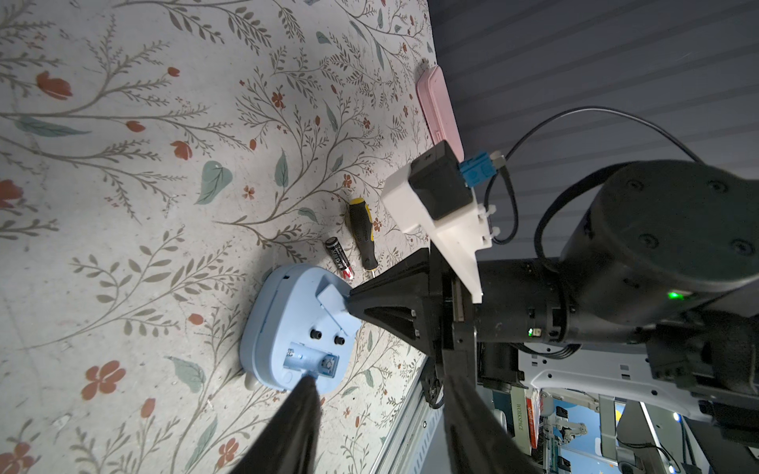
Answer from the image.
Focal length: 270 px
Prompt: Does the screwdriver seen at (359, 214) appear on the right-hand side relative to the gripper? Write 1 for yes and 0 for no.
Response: 0

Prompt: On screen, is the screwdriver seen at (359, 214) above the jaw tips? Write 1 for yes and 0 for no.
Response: 1

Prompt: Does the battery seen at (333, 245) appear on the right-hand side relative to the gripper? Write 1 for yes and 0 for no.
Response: 0

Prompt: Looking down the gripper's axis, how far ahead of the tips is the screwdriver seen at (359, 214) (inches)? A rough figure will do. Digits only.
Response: 8

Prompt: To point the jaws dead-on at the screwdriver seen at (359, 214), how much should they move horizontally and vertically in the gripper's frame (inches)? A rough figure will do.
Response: 1 to the left, then 1 down

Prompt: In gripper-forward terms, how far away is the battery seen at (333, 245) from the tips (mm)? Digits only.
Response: 174

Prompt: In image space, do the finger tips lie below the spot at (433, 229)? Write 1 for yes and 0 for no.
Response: 1

